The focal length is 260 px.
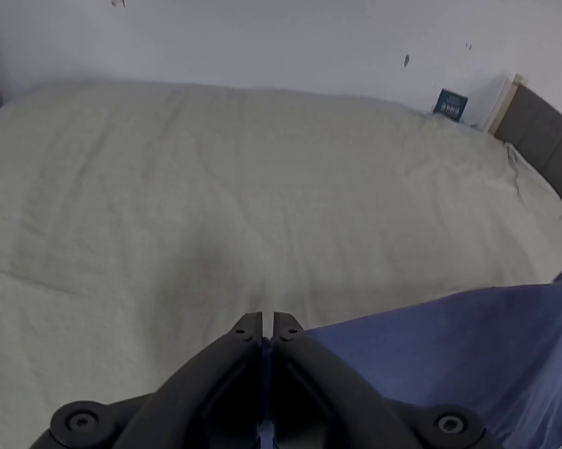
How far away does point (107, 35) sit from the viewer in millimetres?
547

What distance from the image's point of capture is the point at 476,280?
37.9cm

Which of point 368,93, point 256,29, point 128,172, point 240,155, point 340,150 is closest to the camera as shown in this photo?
point 128,172

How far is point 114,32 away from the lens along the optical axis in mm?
550

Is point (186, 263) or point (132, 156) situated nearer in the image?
point (186, 263)

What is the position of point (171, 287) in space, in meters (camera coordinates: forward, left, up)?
(0.288, 0.127, -0.077)

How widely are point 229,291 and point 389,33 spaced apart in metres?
0.91

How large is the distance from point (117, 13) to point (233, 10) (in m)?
0.36

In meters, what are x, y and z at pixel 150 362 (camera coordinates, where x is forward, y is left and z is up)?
(0.231, 0.133, -0.147)

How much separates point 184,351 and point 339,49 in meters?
0.89

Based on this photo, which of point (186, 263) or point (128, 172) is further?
point (128, 172)

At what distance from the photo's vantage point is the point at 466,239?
17.31 inches

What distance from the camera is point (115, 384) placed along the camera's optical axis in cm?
20.4

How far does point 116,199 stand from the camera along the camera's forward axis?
349 mm

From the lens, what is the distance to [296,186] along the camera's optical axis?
0.45 metres

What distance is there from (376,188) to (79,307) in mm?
514

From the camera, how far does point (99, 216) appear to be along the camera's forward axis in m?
0.32

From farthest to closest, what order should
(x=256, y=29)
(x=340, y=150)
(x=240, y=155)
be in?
1. (x=256, y=29)
2. (x=340, y=150)
3. (x=240, y=155)

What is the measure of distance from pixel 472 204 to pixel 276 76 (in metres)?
0.69

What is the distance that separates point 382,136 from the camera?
64.3cm

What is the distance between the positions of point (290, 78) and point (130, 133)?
552 millimetres

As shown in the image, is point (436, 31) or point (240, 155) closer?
point (240, 155)

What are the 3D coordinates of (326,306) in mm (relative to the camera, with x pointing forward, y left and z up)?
(314, -57, -102)
